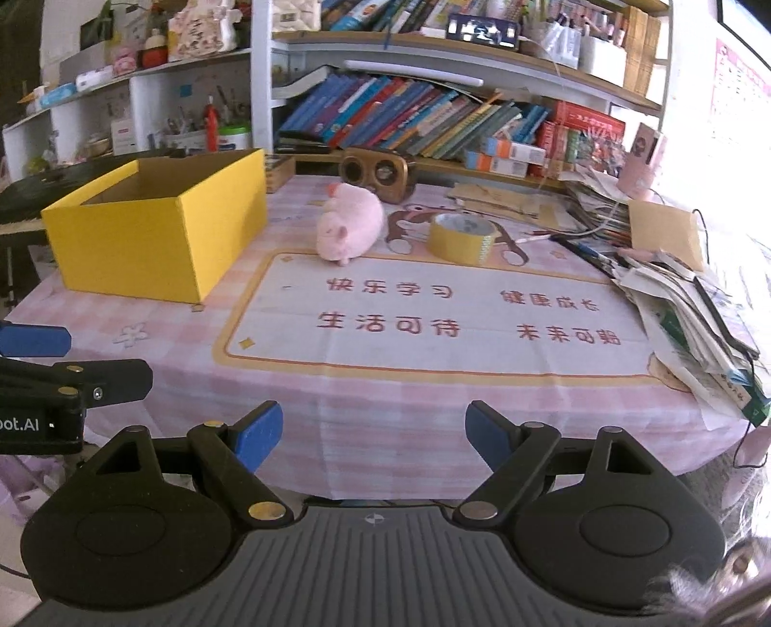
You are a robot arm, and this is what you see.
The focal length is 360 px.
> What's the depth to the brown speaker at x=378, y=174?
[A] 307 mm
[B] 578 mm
[B] 578 mm
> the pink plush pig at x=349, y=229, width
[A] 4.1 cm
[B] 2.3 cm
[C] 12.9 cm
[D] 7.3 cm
[D] 7.3 cm
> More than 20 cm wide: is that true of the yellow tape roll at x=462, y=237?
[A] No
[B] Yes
[A] No
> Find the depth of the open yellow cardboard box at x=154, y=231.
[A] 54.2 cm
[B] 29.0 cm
[B] 29.0 cm
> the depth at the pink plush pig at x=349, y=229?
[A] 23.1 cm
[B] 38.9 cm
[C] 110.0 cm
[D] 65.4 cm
[B] 38.9 cm
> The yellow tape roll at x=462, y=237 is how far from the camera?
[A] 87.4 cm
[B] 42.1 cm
[B] 42.1 cm
